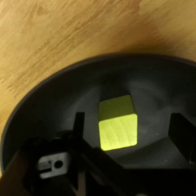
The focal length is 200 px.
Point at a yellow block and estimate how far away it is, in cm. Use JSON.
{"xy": [118, 132], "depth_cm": 14.6}
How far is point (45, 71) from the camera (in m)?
0.173
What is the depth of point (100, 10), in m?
0.148
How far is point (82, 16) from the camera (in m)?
0.151
